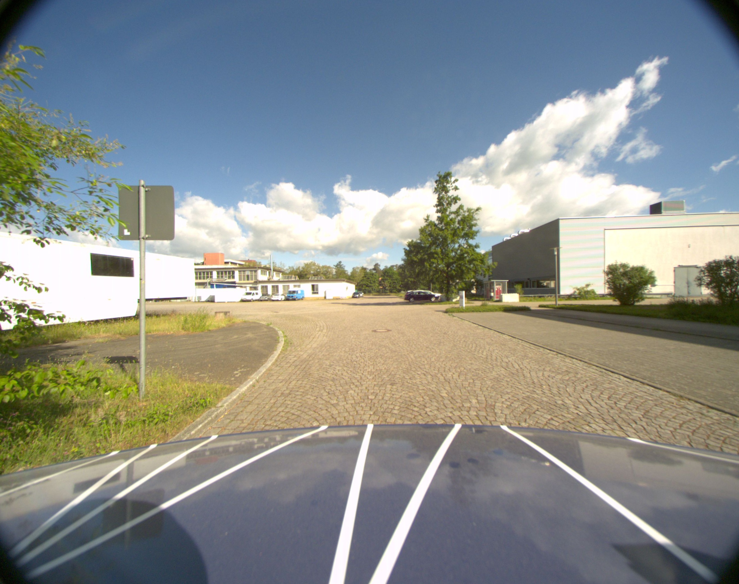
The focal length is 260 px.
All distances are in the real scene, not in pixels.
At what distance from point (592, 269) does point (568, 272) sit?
2509 millimetres

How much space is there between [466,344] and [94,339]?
13.1 meters

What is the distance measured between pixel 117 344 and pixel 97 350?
3.64 ft

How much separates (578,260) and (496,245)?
16367mm

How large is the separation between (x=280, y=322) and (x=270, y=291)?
1750 inches

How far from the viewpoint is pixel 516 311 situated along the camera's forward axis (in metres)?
16.1

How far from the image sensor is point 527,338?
26.2 feet

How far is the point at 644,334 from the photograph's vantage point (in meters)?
7.97

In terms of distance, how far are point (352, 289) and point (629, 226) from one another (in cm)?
5414

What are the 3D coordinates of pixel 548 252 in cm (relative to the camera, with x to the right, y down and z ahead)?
(2026, -485, 2963)

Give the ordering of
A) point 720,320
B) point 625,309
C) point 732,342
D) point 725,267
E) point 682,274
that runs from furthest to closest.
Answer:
1. point 682,274
2. point 625,309
3. point 725,267
4. point 720,320
5. point 732,342

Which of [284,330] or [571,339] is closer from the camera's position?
[571,339]

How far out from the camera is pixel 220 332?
11.1 meters

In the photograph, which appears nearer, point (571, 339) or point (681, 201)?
point (571, 339)

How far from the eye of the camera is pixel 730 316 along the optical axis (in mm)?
8833

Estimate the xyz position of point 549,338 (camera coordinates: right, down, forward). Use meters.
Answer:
(5.51, 1.34, 8.02)

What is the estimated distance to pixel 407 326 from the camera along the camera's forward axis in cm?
1177

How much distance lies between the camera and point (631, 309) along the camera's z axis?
13724 millimetres

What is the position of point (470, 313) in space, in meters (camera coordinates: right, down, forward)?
(6.19, 1.15, 16.18)

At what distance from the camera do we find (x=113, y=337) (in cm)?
957

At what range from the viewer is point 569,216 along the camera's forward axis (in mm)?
27299

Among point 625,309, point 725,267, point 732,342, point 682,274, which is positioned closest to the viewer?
point 732,342

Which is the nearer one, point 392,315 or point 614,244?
point 392,315
